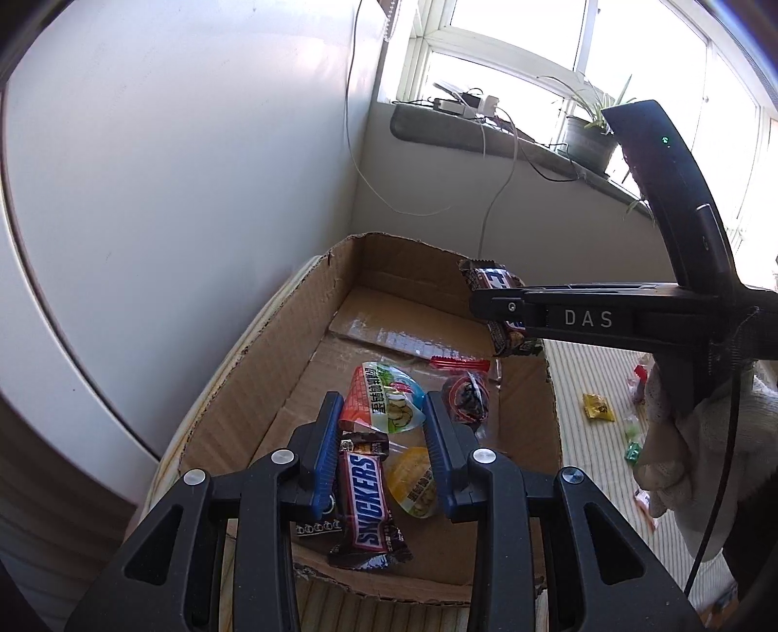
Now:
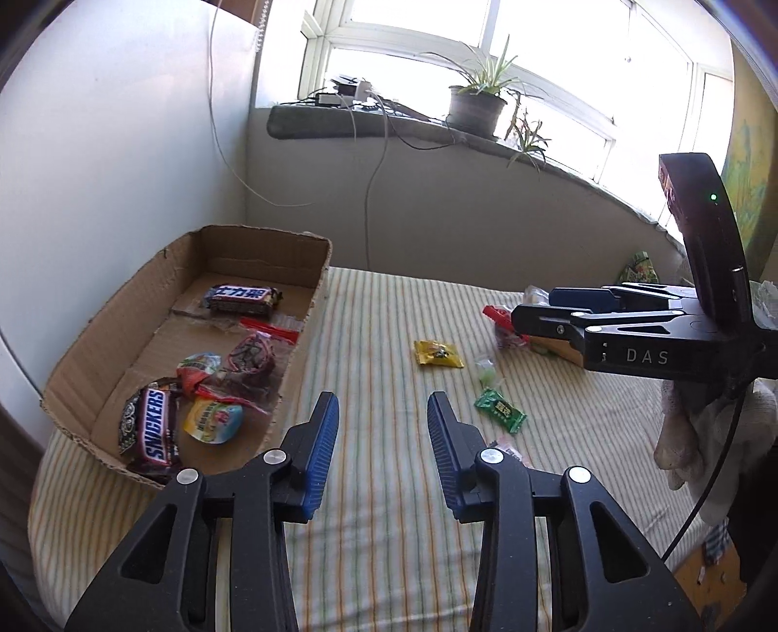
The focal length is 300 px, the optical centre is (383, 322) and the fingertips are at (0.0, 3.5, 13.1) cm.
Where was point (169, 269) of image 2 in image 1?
[330, 279]
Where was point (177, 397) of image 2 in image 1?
[383, 462]
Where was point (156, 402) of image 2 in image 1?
[366, 473]
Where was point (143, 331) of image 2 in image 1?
[301, 359]
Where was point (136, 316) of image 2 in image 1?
[297, 339]
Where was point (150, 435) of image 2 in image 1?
[367, 520]
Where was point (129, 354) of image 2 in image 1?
[284, 390]
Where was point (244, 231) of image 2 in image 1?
[414, 245]
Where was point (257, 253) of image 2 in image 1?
[429, 275]
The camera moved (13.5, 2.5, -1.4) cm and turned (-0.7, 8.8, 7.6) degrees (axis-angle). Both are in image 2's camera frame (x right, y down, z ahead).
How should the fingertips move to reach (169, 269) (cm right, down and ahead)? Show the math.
Match in image 1: (330, 279)
Lens distortion: too large to triangulate
Estimated depth ~ 24.7 cm
Right of the camera ~ -22.0 cm
Down from the camera ~ -5.5 cm
From the fingertips = (right, down, depth) - fingertips = (-22.0, -5.5, 24.7) - (0.0, 3.5, 13.1) = (-22.0, -9.0, 11.6) cm
Between the fingers? no
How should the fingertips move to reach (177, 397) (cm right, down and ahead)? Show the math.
Match in image 1: (383, 462)
Lens distortion: too large to triangulate
Estimated depth ~ 17.7 cm
Right of the camera ~ -15.1 cm
Down from the camera ~ 5.5 cm
From the fingertips = (right, down, depth) - fingertips = (-15.1, 5.5, 17.7) - (0.0, 3.5, 13.1) = (-15.1, 2.0, 4.6) cm
Between the fingers? no
